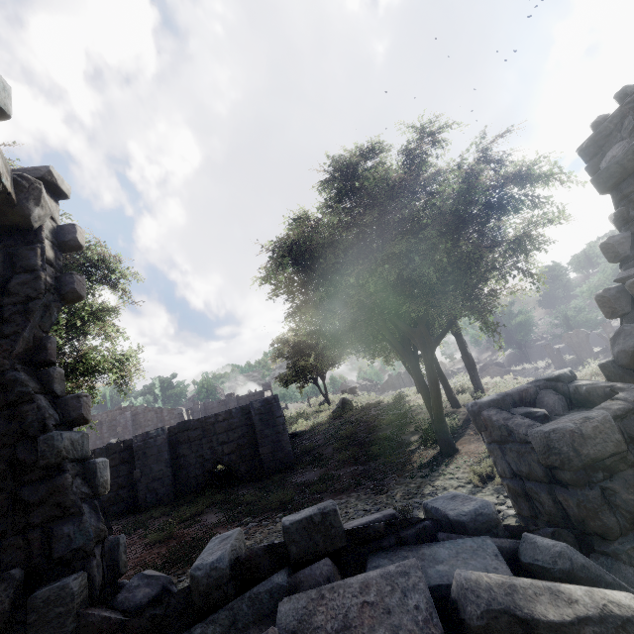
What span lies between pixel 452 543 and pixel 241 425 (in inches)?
498

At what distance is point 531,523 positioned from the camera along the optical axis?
3.81 meters

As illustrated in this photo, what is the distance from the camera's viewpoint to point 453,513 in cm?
306

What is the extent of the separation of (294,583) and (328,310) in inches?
332

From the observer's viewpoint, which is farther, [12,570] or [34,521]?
[34,521]

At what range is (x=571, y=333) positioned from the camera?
143ft

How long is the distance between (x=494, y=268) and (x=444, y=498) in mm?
6948

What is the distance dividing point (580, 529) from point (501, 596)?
6.25 ft

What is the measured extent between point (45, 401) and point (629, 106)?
9.70 metres

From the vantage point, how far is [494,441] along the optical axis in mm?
4059

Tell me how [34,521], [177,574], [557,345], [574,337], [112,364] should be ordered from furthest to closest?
[557,345] > [574,337] > [112,364] > [177,574] > [34,521]

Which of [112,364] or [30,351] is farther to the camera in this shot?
[112,364]

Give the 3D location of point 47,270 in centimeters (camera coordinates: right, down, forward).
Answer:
(-347, -59, 407)

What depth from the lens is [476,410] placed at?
4238 mm

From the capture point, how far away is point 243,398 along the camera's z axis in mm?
42875

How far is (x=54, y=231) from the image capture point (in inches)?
177

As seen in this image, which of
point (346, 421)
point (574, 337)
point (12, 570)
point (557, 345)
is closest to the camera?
point (12, 570)

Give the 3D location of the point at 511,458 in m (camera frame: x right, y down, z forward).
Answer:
(2.35, 1.71, 3.83)

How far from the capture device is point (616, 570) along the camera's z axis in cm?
272

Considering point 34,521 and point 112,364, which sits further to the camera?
point 112,364

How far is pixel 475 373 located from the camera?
1298 cm

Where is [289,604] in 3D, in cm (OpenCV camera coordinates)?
(-20, 209, 230)

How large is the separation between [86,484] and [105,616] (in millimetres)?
1234
